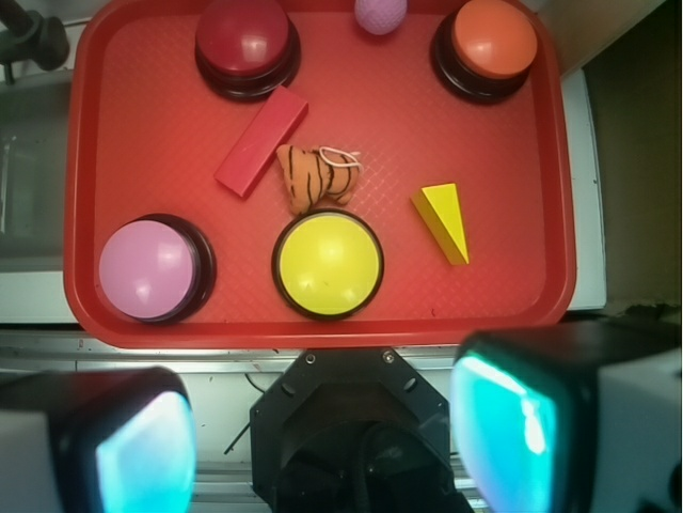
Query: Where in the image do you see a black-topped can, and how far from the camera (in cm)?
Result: black-topped can not visible
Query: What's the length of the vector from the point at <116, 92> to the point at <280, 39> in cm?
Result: approximately 15 cm
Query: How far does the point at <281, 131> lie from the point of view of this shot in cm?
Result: approximately 27 cm
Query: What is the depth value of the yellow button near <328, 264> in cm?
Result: approximately 25 cm
